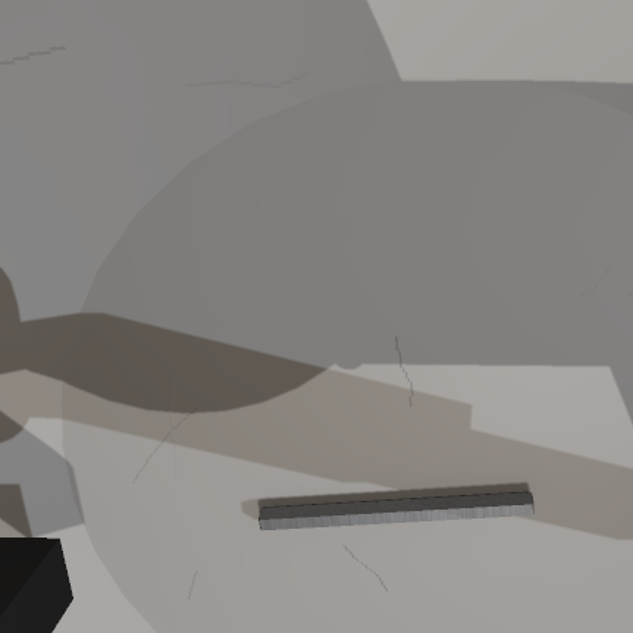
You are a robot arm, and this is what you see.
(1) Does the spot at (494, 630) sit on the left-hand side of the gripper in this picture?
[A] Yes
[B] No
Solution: B
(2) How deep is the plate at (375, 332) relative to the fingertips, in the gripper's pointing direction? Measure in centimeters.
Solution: 1.1 centimeters
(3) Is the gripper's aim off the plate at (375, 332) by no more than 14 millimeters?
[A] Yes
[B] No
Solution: B
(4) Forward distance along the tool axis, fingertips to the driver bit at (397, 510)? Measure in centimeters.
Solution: 0.8 centimeters
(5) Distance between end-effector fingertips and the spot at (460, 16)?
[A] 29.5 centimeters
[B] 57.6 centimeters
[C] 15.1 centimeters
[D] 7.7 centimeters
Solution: D
